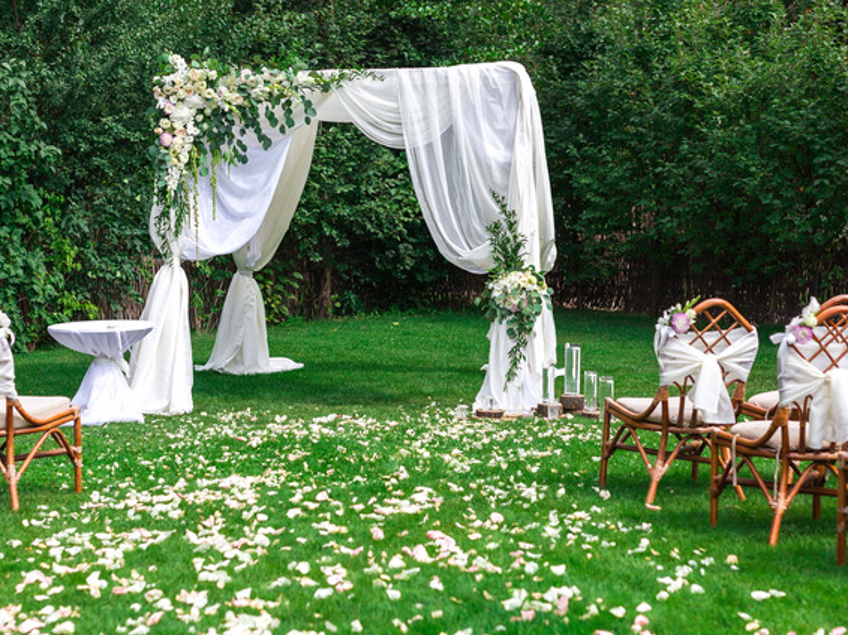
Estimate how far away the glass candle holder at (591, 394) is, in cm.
727.7
